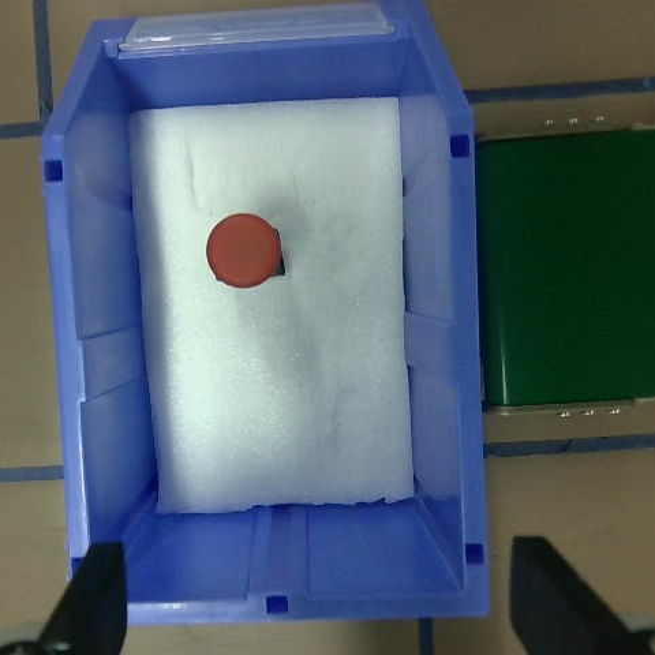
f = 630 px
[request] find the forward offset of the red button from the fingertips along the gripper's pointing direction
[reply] 175 millimeters
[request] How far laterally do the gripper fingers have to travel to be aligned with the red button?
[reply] 25 millimeters to the left
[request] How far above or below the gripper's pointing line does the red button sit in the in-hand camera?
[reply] 80 millimeters up
